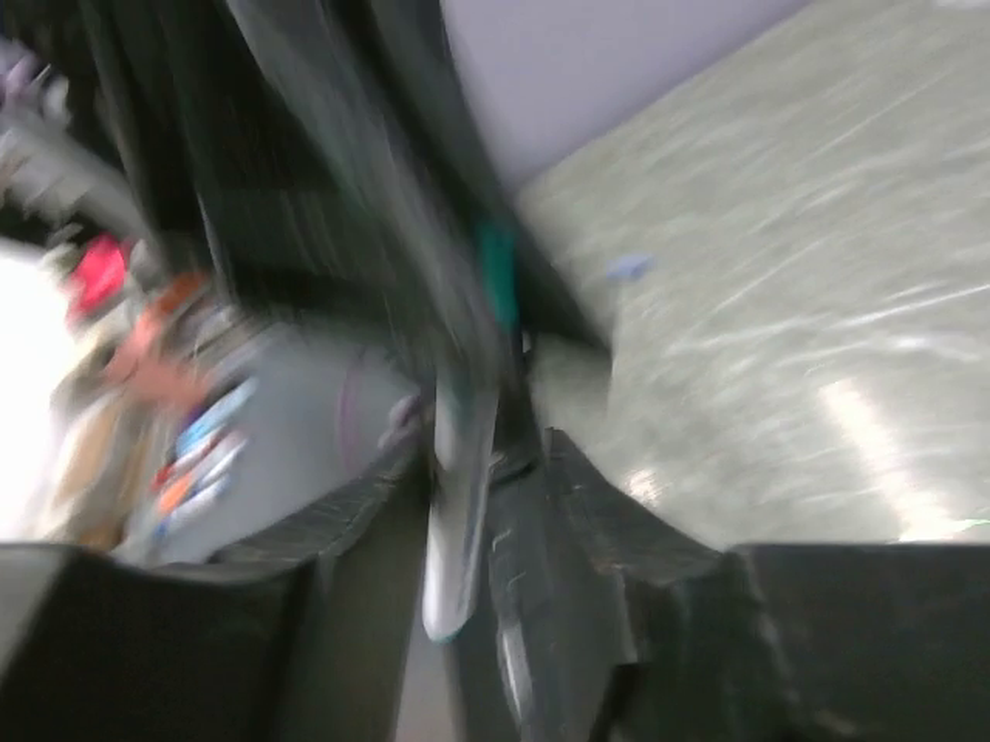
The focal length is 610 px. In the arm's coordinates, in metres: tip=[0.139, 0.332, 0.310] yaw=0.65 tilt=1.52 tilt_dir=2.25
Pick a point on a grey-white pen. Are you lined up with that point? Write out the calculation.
Grey-white pen: at (460, 524)
Where the gripper would land if it went straight down: (485, 443)
Offset right in the image ~ -0.004 m
Offset up in the image ~ -0.021 m
Image right, in the arm's axes = (cos(yaw), sin(yaw)) = (cos(0.65), sin(0.65)) = (0.796, 0.605)
Image up, in the arm's axes = (-sin(yaw), cos(yaw)) = (-0.605, 0.796)
Move = offset right * image right + offset up * image up = -0.004 * (0.796, 0.605) + (-0.021) * (-0.605, 0.796) = (0.010, -0.019) m
New position = tip + move = (0.139, 0.332) + (0.010, -0.019) = (0.149, 0.313) m
Length of the move = sqrt(0.010**2 + (-0.019)**2) = 0.021 m
Lined up (within 0.02 m)? 0.021 >= 0.02, so no
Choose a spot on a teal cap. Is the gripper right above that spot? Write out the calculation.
Teal cap: at (495, 275)
Where the gripper would land if it went straight down: (485, 443)
Offset right in the image ~ 0.035 m
Offset up in the image ~ -0.002 m
Image right, in the arm's axes = (cos(yaw), sin(yaw)) = (cos(0.65), sin(0.65)) = (0.796, 0.605)
Image up, in the arm's axes = (-sin(yaw), cos(yaw)) = (-0.605, 0.796)
Move = offset right * image right + offset up * image up = 0.035 * (0.796, 0.605) + (-0.002) * (-0.605, 0.796) = (0.029, 0.020) m
New position = tip + move = (0.139, 0.332) + (0.029, 0.020) = (0.168, 0.352) m
Length of the move = sqrt(0.029**2 + 0.020**2) = 0.035 m
Lined up (within 0.02 m)? 0.035 >= 0.02, so no
